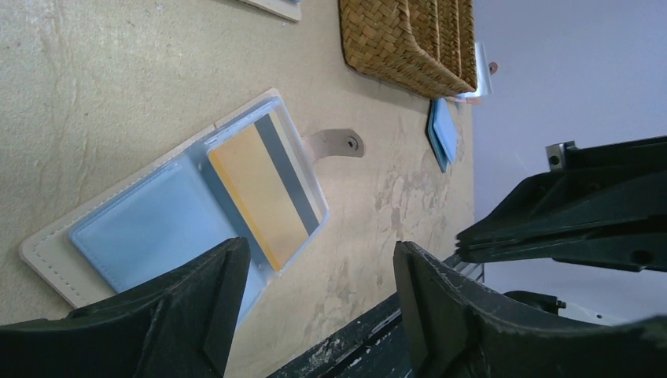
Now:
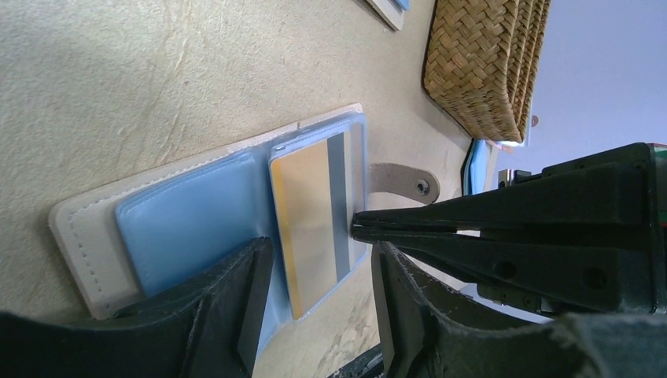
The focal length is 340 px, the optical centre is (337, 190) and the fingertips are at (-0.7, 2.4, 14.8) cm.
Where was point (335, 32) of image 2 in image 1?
[227, 39]
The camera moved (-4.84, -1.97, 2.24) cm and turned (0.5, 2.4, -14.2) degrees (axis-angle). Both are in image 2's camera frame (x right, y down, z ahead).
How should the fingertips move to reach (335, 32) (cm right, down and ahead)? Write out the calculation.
Match in image 1: (227, 39)
Lens distortion: small
Corrected for the turn = (227, 39) rotated by (-0.5, -2.4, 14.2) degrees = (252, 16)
Shift in x = 252 - 335 = -83 px
Pixels from centre = 252 - 337 = -85 px
Depth = (focal length * move right - pixels from centre * move ahead) / shift = (340 * (-4.84) - (-85) * 2.24) / (-83) = (-1645.6 - (-190.4)) / (-83) = -1455.2 / (-83) = 17.5 cm
Right of the camera = (x - centre x) * depth / focal length = (335 - 337) * 17.5 / 340 = -0.1 cm
Down from the camera = (y - centre y) * depth / focal length = (32 - 190) * 17.5 / 340 = -8.1 cm
Offset = (right, down, depth) - fingertips = (-0.1, -8.1, 17.5) - (-0.7, 2.4, 14.8) = (0.6, -10.5, 2.7) cm
Between the fingers? no
